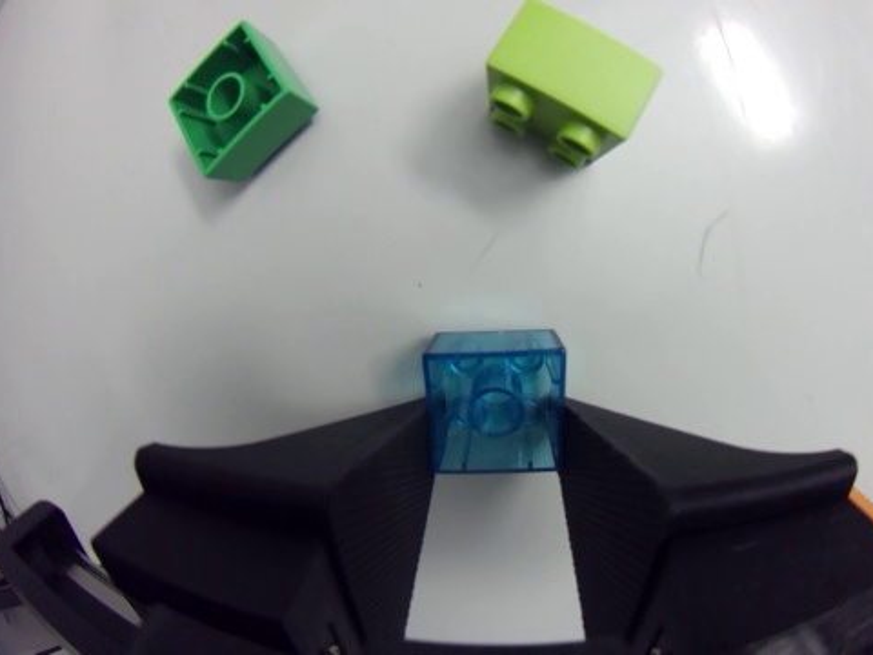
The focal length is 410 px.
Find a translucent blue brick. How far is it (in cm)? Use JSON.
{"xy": [495, 372], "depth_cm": 8.8}
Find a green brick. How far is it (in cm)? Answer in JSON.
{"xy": [240, 102], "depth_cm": 8.1}
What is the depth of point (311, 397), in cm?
11.6
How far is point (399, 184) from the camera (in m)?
0.105
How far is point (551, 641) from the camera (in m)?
0.136
